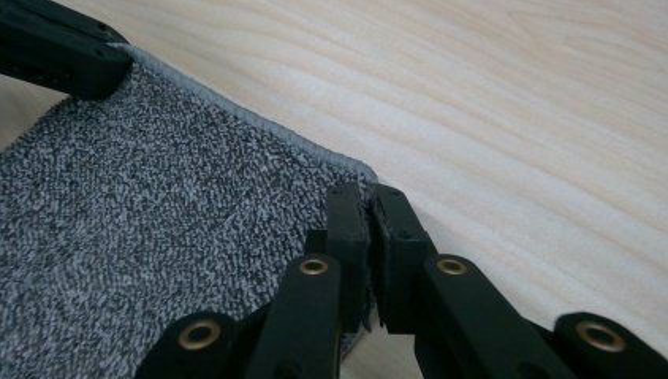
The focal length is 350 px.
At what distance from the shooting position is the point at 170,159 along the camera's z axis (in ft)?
0.391

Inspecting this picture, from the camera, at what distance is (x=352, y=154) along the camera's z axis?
0.412 feet

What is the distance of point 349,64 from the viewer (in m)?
0.151

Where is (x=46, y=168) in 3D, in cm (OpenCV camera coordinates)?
(-10.3, -0.7, 12.3)

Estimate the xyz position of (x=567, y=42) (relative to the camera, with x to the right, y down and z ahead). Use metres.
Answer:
(0.099, -0.062, 0.145)

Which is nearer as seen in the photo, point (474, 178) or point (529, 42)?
point (474, 178)

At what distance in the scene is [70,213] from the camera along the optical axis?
0.109 m

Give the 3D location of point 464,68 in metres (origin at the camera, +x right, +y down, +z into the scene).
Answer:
(0.055, -0.051, 0.144)

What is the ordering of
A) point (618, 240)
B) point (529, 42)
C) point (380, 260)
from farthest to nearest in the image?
point (529, 42)
point (618, 240)
point (380, 260)

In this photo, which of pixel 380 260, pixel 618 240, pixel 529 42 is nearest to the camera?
pixel 380 260

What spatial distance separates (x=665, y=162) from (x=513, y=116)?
0.170 ft

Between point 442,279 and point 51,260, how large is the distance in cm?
10.8

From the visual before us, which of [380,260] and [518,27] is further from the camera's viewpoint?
[518,27]

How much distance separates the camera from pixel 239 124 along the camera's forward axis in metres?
0.127

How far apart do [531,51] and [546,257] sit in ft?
0.289

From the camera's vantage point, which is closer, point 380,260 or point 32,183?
point 380,260

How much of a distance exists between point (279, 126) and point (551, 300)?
107mm

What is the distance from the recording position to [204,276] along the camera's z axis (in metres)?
0.093

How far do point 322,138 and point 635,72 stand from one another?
12.7cm

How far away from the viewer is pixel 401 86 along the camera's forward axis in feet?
0.470

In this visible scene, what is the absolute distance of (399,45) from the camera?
0.152 m

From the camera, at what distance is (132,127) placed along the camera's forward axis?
128 millimetres

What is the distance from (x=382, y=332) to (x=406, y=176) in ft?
0.183
